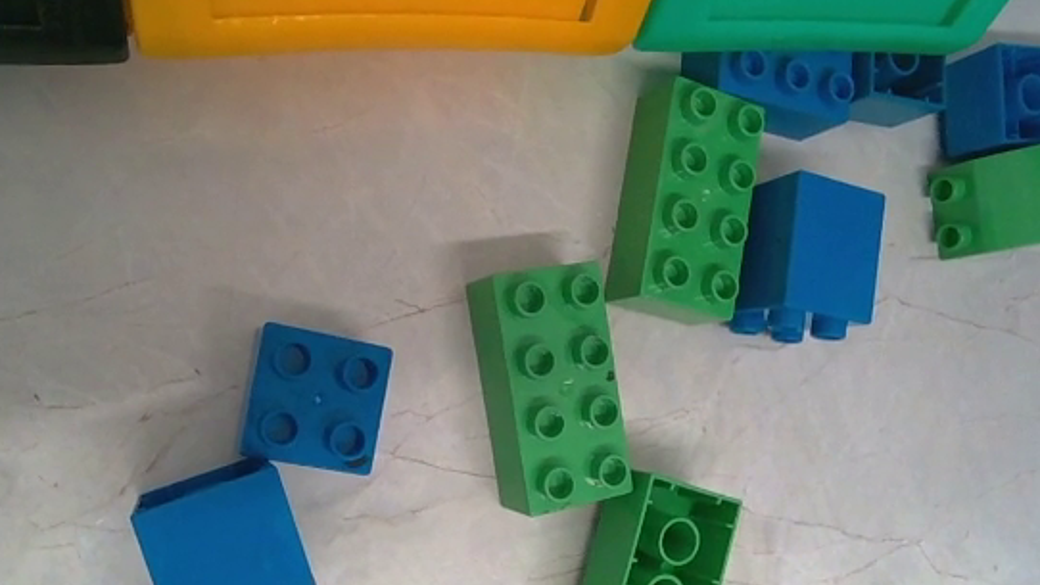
Question: How wide is the green lego at (538, 317), so I know how far to open the claw (mm)?
Answer: 35

Question: longest dimension the green lego at (538, 317)
(Unit: mm)
Answer: 62

Question: In terms of depth, which comes first from the camera: the green brick at (657, 557) or the blue brick at (217, 538)?
Answer: blue brick

Question: How far from the camera would you say the green lego at (538, 317) is (mm)?
Answer: 195

